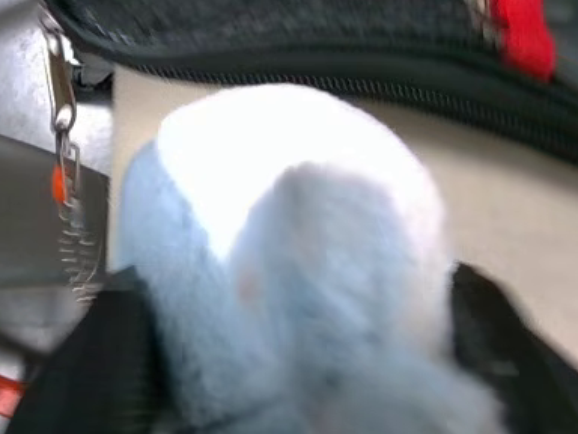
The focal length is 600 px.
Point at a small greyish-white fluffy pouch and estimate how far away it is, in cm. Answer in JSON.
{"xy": [291, 297], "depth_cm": 6.9}
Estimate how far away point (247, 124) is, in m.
0.088
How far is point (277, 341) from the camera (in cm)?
7.0
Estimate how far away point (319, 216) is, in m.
0.072
